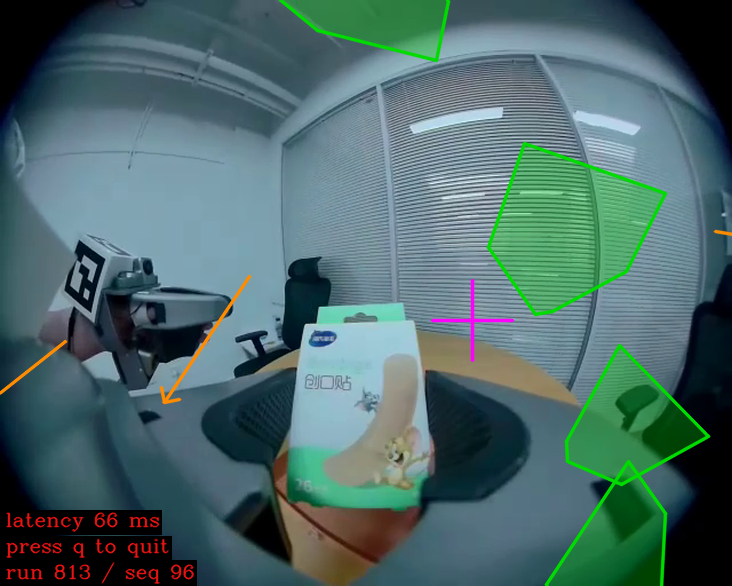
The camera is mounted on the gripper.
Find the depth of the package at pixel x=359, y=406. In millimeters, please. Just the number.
76
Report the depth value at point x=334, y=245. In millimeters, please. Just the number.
1228
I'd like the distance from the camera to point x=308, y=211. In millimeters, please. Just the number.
1316
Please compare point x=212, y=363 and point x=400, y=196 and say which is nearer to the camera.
point x=400, y=196
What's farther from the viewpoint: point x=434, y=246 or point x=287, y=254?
point x=287, y=254
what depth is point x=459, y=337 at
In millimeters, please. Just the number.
771
